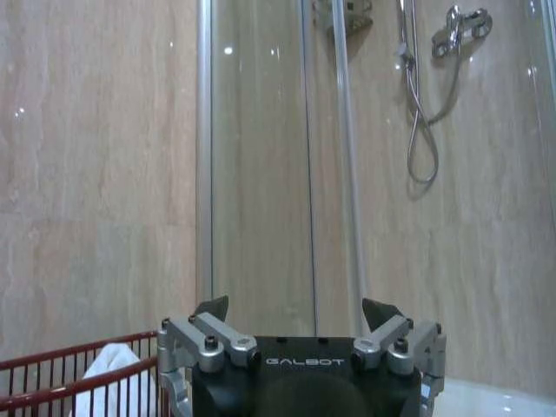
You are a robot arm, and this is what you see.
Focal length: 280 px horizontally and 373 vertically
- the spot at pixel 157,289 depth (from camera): 0.77 m
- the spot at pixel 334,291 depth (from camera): 1.29 m
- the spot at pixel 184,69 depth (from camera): 0.89 m
